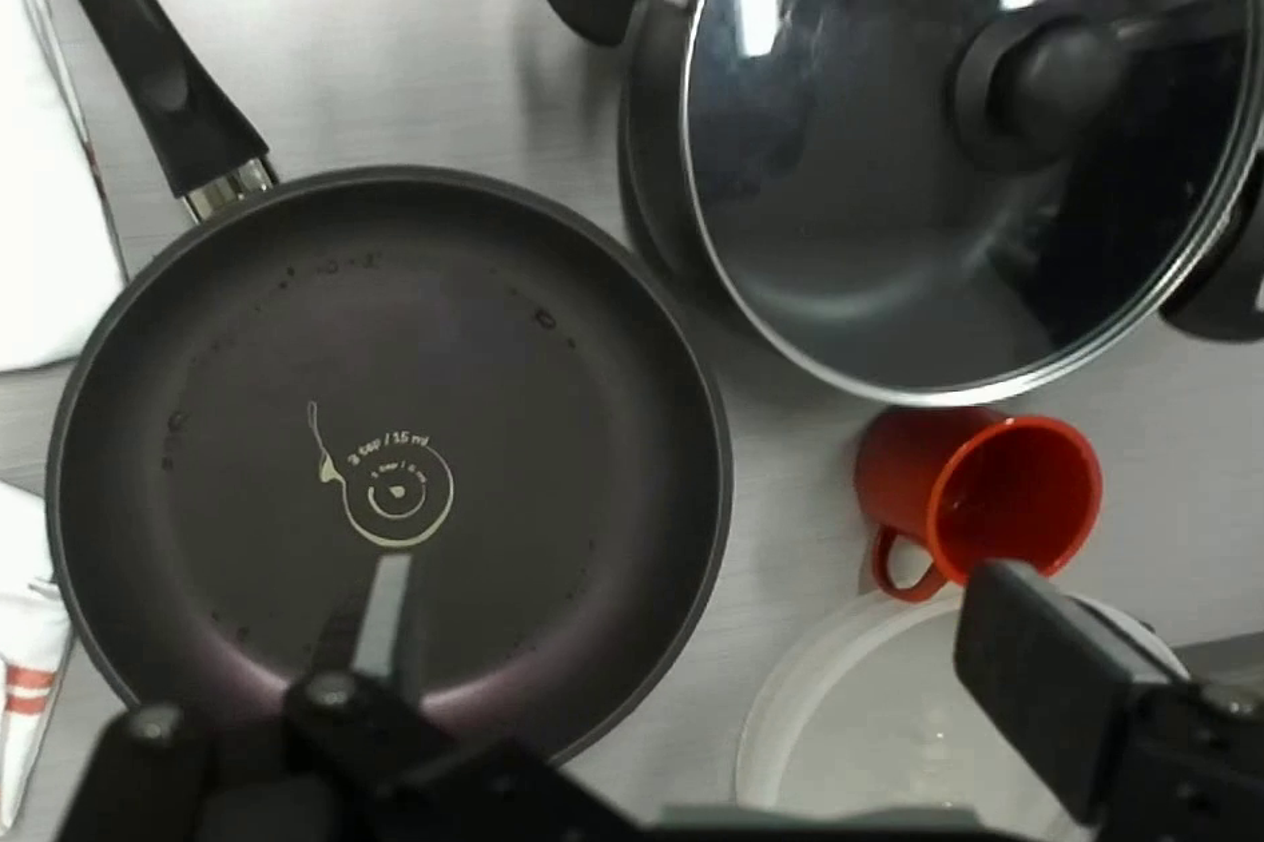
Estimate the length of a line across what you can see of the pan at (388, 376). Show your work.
Actual size ≈ 27.1 cm
Edge pixels: (79, 358), (720, 407)
Size in pixels = sqrt((720 - 79)^2 + (407 - 358)^2) = 643 px
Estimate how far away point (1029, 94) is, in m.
0.326
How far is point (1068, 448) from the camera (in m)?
0.445
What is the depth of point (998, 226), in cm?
47.0
